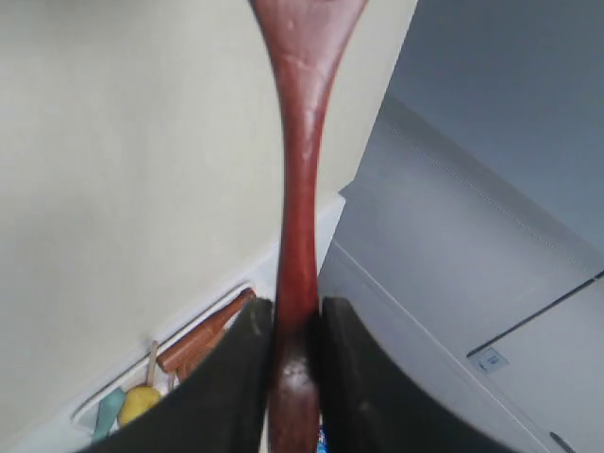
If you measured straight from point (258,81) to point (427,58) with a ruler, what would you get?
Around 22.4 in, point to point.
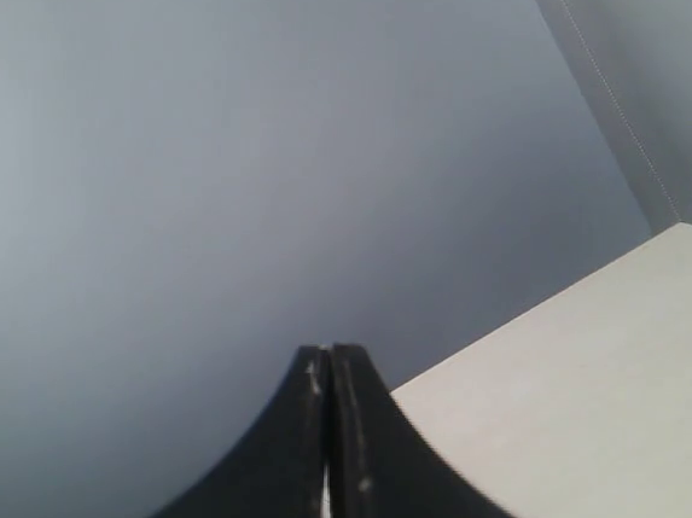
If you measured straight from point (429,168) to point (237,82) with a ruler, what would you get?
Around 12.9 in, point to point.
